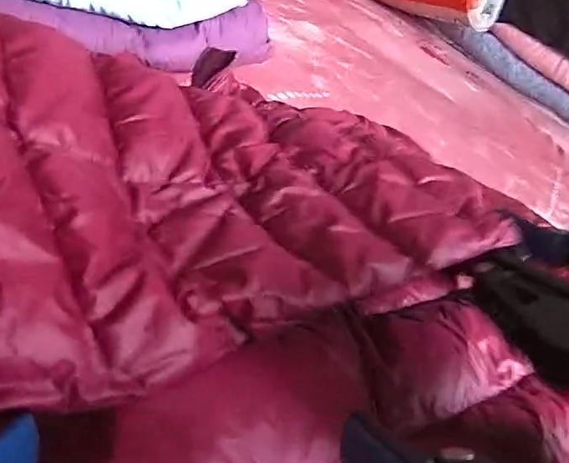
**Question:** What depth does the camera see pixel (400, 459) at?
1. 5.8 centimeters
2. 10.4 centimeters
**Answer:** 2

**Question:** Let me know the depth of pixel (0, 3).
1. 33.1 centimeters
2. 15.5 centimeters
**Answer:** 1

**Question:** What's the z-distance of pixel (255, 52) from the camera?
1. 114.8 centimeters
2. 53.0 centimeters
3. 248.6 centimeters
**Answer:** 2

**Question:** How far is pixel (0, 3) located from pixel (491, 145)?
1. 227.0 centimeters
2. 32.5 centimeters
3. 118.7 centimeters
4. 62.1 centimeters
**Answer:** 4

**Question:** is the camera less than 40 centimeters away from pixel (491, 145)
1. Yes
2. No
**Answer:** 2

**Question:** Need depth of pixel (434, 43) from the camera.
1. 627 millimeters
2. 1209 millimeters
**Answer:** 2

